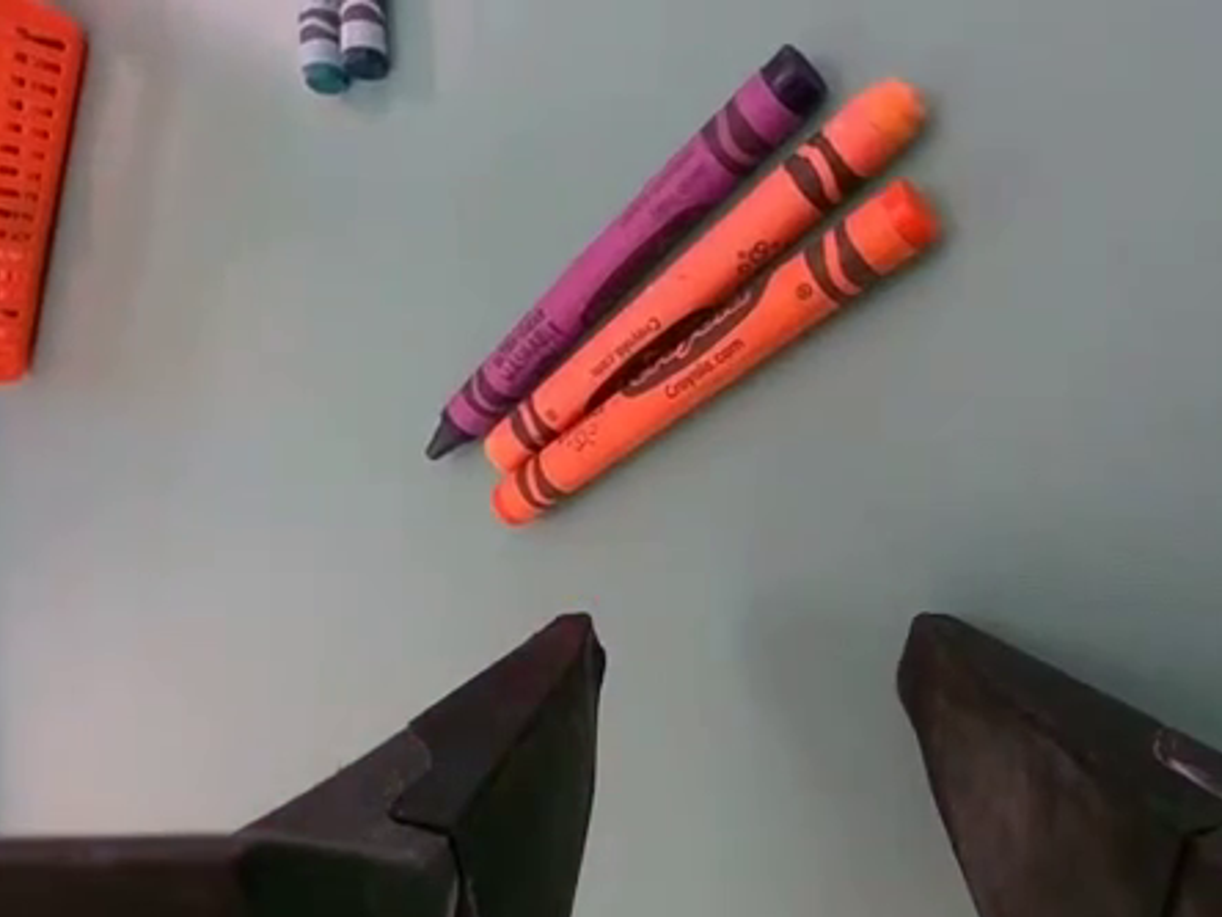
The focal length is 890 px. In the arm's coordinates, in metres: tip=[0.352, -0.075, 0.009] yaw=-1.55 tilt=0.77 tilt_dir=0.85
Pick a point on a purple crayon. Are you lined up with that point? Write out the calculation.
Purple crayon: at (623, 249)
Going straight down, the gripper lands at: (806, 660)
Gap right in the image ≈ -0.020 m
Gap up in the image ≈ 0.058 m
Image right, in the arm's axes = (cos(yaw), sin(yaw)) = (cos(-1.55), sin(-1.55)) = (0.021, -1.000)
Image up, in the arm's axes = (-sin(yaw), cos(yaw)) = (1.000, 0.021)
Move = gap right × image right + gap up × image up = -0.020 × (0.021, -1.000) + 0.058 × (1.000, 0.021) = (0.058, 0.021) m
New position = tip + move = (0.352, -0.075) + (0.058, 0.021) = (0.410, -0.054) m
Length of the move = √(0.058² + 0.021²) = 0.062 m
Lined up (within 0.02 m)? 0.062 ≥ 0.02, so no
